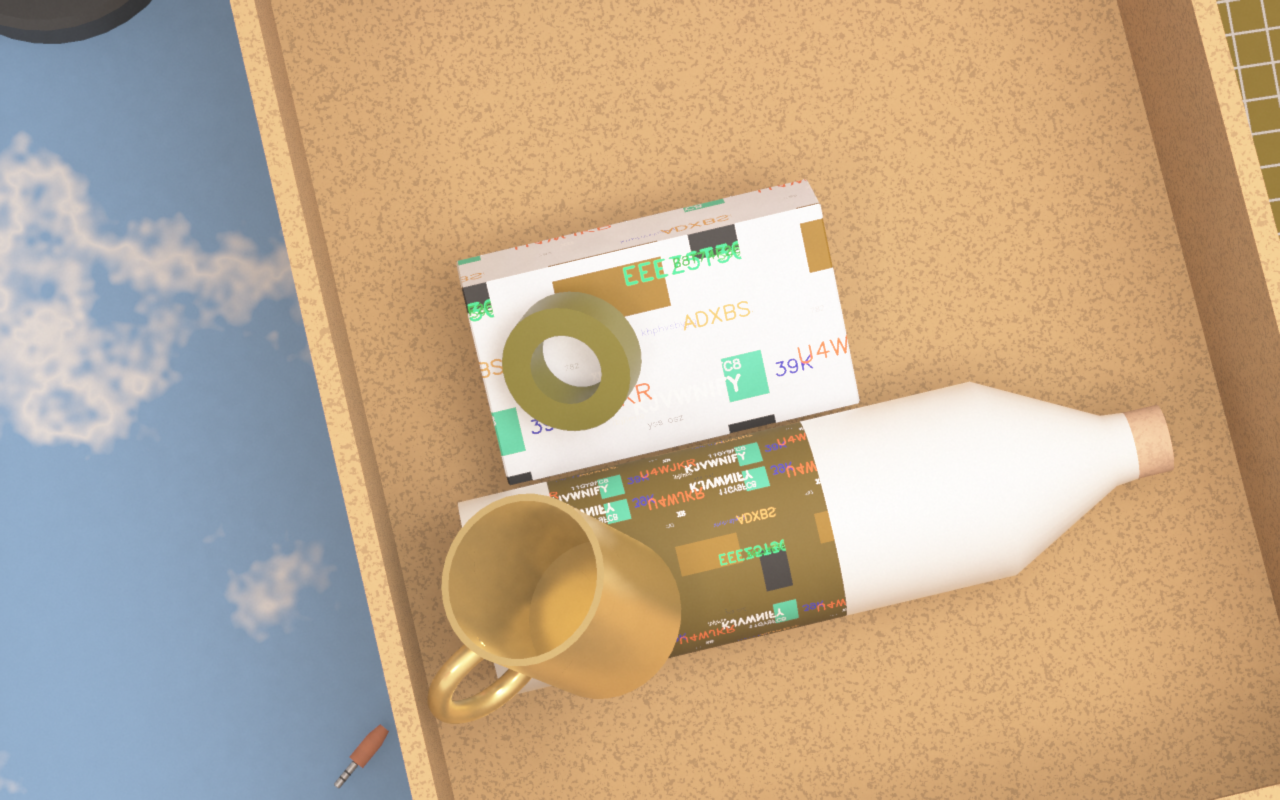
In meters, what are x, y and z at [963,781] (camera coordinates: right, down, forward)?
(0.145, 0.171, 1.705)

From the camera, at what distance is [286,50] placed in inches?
68.91

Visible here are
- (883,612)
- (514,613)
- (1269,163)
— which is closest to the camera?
(514,613)

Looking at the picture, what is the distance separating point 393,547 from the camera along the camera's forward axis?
1685 millimetres

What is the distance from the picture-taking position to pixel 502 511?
154.8 cm

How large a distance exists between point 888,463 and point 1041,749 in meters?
0.16

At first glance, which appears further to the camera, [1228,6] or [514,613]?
[1228,6]

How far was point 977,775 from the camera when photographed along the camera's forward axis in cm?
170.5

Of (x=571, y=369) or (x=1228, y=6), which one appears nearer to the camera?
(x=571, y=369)

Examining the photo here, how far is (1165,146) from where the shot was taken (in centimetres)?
171.8

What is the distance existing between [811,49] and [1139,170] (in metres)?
0.16

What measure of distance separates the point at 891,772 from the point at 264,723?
283 mm

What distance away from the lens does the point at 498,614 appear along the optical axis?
1589 millimetres

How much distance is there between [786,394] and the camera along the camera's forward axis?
168.9cm

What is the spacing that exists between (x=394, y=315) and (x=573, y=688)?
0.24 meters

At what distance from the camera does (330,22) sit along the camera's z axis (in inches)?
68.98

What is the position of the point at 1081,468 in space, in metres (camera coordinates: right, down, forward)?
(0.193, 0.030, 1.656)
